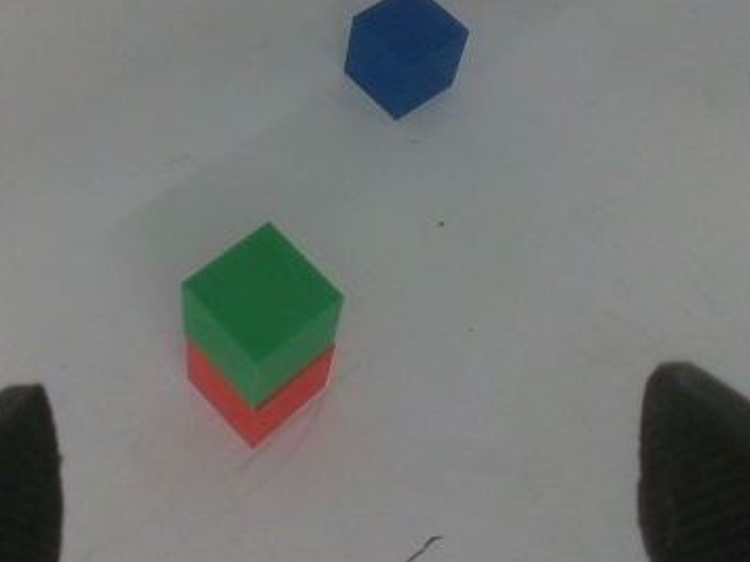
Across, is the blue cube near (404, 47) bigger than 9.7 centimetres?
no

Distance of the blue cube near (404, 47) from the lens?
57 centimetres

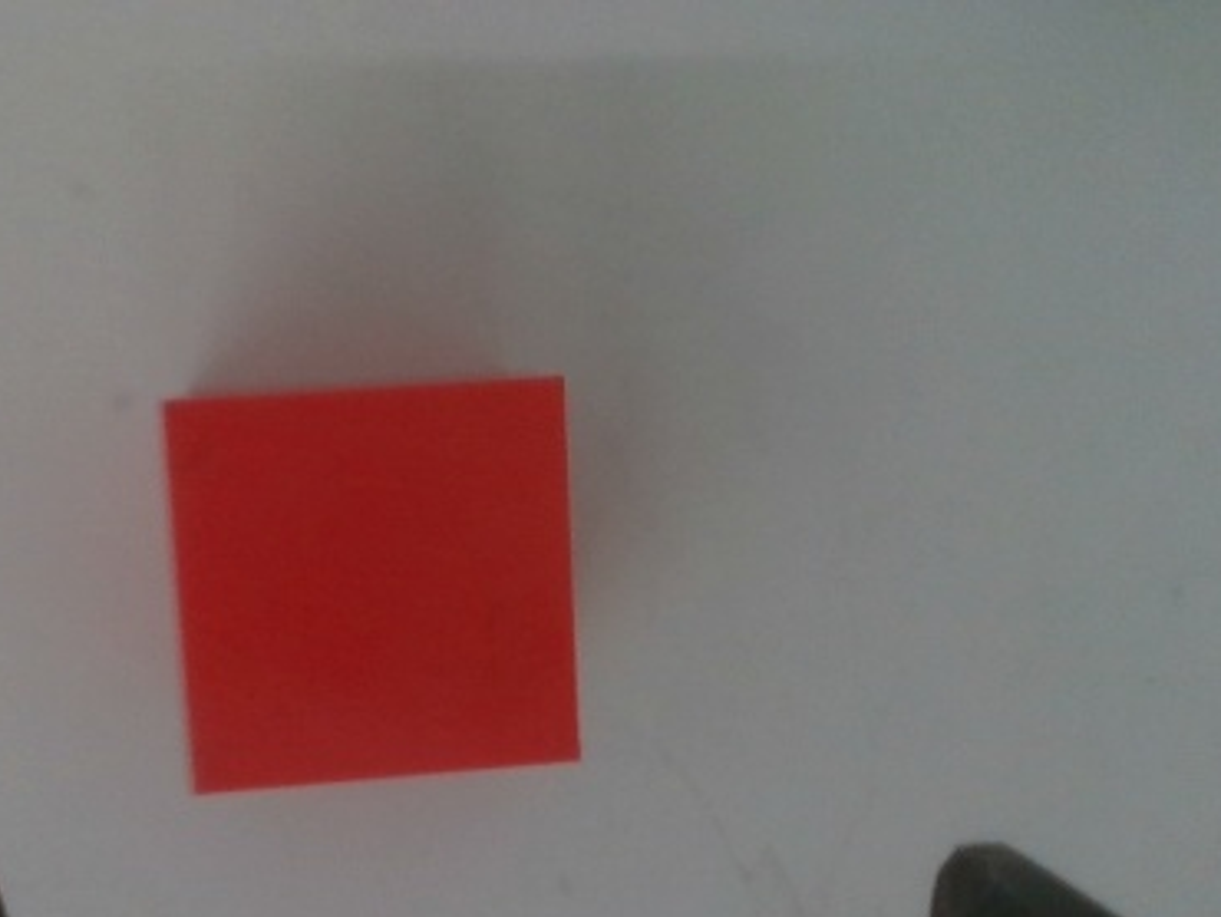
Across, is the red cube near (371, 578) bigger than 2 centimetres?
yes

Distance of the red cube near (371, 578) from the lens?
18 centimetres

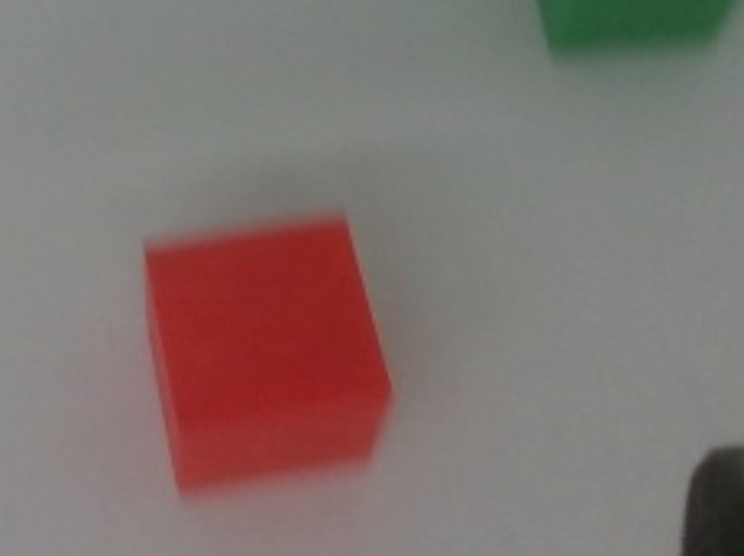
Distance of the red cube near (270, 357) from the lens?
33 centimetres

